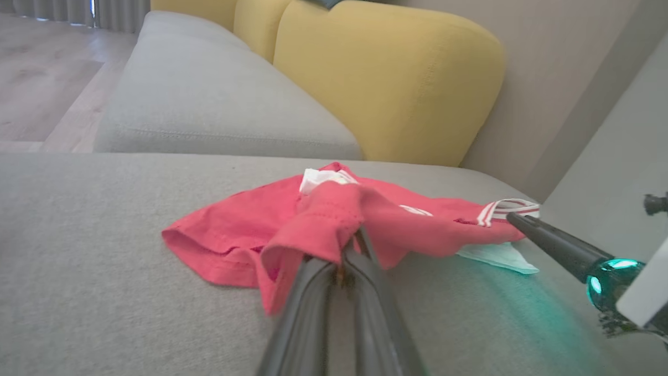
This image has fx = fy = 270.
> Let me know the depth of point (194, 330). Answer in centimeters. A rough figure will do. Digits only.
17
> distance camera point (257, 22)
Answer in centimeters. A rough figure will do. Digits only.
167
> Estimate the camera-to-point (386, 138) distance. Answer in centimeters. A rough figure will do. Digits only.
71
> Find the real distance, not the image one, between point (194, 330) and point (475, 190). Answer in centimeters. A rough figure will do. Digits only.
51
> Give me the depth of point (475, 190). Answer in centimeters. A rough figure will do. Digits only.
51
